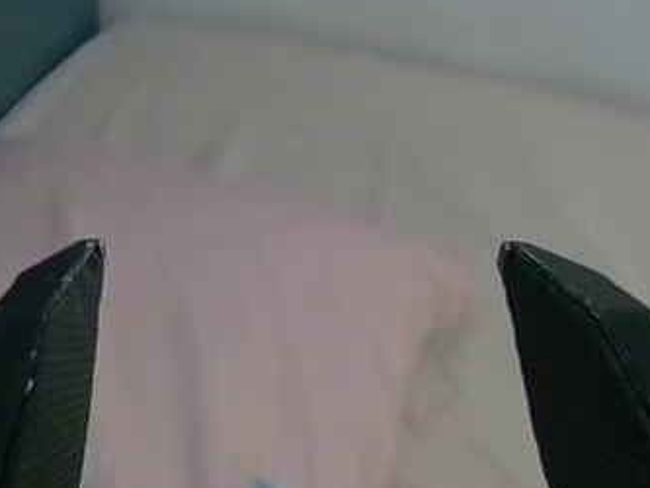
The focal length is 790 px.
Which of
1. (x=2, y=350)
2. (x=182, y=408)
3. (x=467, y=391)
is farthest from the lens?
(x=467, y=391)

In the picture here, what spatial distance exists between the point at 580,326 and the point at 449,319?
0.487m

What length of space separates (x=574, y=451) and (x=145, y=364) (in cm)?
31.4

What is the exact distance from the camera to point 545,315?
103 mm

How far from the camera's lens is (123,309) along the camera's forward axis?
406 millimetres

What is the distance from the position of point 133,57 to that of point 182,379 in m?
0.515

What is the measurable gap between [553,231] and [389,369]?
286 millimetres

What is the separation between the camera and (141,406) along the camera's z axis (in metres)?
0.366

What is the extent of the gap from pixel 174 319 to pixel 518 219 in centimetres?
38.0

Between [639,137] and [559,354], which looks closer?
[559,354]

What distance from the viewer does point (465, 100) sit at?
32.41 inches

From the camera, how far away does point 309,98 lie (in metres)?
0.791

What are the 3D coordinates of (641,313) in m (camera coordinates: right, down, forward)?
(0.035, 0.007, 0.093)

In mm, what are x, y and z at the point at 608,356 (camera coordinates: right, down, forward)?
(29, 11, 88)

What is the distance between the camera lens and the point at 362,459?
1.372ft

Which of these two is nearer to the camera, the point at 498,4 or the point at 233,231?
the point at 233,231

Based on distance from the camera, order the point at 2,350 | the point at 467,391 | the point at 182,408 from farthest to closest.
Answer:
the point at 467,391 > the point at 182,408 > the point at 2,350

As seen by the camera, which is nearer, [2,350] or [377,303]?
[2,350]

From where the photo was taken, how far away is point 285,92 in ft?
2.598

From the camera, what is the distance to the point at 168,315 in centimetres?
41.1

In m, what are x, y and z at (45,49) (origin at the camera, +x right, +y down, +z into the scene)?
(-0.292, -0.202, 0.790)

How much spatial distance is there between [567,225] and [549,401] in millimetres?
625

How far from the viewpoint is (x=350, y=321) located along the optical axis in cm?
46.6
